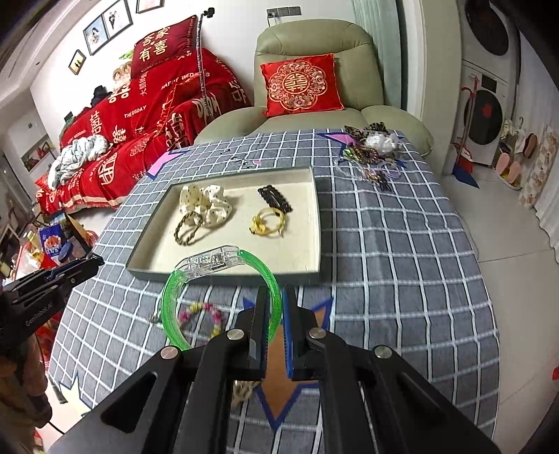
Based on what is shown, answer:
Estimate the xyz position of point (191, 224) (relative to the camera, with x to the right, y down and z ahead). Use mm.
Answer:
(-141, -25, 353)

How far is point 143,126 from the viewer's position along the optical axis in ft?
4.60

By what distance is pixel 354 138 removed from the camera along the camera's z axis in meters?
0.45

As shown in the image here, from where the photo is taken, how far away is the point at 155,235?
1.163 feet

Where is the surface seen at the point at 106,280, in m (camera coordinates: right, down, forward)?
(-0.320, 0.081, 0.315)

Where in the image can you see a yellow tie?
[269, 224]

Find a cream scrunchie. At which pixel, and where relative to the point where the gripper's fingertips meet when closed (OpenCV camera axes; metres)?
[206, 204], offset (-0.115, -0.094, 0.221)

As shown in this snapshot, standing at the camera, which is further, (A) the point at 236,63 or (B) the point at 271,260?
(A) the point at 236,63

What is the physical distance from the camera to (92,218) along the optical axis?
1.57m

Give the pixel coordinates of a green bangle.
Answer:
[175,297]

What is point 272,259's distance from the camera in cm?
28.6

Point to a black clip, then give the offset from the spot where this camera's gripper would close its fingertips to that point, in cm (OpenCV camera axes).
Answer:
(274, 199), offset (0.1, -10.1, 22.5)

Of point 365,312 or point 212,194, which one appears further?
point 212,194

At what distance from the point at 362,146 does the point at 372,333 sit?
382 millimetres

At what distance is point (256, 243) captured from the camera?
30.8 cm

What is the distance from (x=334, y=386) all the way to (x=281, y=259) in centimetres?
23.8

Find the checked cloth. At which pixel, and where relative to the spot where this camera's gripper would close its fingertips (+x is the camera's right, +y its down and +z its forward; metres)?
[402, 262], offset (0.170, -0.005, 0.119)

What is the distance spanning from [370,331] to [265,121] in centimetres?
103.0

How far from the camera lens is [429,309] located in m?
0.20

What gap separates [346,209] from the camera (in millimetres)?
325

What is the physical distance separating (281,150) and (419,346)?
0.47 m

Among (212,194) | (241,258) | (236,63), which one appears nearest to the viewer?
(241,258)

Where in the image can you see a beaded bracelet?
[201,314]
